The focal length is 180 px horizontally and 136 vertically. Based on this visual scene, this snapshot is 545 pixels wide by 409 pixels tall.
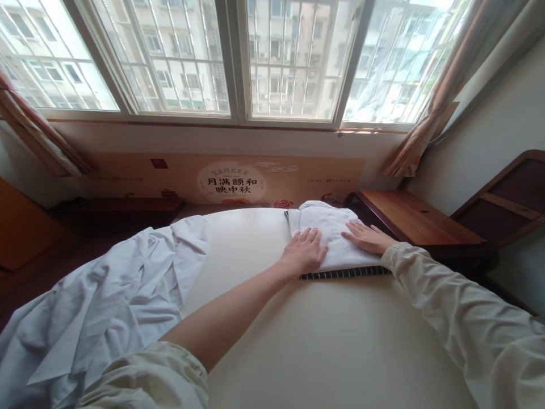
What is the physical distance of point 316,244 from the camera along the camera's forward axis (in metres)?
0.49

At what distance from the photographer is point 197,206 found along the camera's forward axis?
164.7 centimetres

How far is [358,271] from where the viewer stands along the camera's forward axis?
0.43m

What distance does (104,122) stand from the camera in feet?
3.74

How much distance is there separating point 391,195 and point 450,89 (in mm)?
853

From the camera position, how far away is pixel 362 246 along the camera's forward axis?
45.1 cm

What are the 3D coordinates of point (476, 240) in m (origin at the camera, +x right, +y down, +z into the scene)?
(1.094, 0.254, 0.903)

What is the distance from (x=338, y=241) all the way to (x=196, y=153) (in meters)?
1.28

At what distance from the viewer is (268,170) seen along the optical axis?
1.41 meters

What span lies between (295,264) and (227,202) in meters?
1.34

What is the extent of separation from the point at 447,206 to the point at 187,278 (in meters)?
1.57

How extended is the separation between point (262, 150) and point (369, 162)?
2.827ft

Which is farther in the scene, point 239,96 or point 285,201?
point 285,201

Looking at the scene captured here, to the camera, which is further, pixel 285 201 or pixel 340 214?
pixel 285 201

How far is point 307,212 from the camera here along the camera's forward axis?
62.7 cm

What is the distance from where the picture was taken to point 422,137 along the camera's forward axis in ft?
3.89

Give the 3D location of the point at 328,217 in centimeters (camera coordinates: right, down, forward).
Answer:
(19.2, 5.7, 59.8)

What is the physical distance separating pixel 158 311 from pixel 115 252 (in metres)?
0.23

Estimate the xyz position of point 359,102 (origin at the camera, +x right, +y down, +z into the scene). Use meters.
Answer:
(0.582, -0.903, 1.171)

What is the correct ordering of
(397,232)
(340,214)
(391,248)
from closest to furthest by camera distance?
(391,248)
(340,214)
(397,232)

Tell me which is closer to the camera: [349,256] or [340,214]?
[349,256]

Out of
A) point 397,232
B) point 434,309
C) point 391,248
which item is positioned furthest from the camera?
point 397,232

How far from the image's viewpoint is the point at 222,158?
54.09 inches
